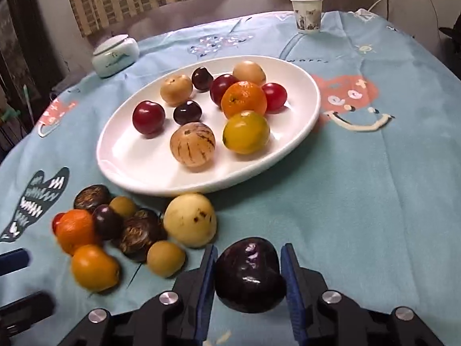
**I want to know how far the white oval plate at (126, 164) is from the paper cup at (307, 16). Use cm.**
47.1

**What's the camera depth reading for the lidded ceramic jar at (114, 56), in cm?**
48.4

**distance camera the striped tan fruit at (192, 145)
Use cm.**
20.2

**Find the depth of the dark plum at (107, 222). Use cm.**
16.7

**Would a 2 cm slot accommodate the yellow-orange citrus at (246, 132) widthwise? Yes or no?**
No

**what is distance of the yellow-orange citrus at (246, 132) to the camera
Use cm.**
19.9

